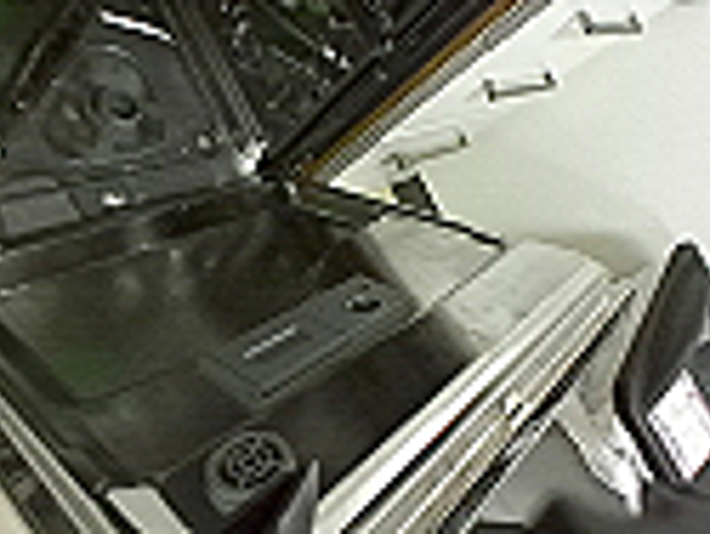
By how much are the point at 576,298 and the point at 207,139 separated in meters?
0.746

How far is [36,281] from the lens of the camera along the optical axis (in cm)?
68.2

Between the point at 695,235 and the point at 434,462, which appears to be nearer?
the point at 434,462

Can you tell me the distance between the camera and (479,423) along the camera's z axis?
1.295 feet

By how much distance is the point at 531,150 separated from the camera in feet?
3.878

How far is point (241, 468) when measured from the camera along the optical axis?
0.306m

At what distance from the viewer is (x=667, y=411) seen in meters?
0.635

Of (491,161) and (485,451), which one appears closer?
(485,451)

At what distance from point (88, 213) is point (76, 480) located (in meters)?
0.596

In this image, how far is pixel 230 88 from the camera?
3.297 feet

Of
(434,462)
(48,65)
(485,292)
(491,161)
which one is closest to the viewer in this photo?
(434,462)

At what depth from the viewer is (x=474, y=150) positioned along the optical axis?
1.283 metres

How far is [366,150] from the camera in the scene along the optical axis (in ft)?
2.854

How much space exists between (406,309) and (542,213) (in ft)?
2.723

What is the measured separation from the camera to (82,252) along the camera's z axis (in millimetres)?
724

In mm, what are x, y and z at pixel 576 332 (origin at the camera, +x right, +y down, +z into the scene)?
(229, 68, 519)

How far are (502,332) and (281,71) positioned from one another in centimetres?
66.2

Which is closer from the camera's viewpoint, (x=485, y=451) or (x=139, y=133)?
(x=485, y=451)

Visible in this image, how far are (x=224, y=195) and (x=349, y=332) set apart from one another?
0.512 meters

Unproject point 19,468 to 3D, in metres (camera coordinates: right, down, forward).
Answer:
(-0.247, 0.150, 0.400)

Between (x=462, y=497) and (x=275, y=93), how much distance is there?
0.776 metres

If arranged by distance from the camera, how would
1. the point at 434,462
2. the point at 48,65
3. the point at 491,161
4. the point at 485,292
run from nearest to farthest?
the point at 434,462 < the point at 485,292 < the point at 48,65 < the point at 491,161

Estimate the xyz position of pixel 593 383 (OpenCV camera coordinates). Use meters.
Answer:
(0.333, 0.163, 0.698)
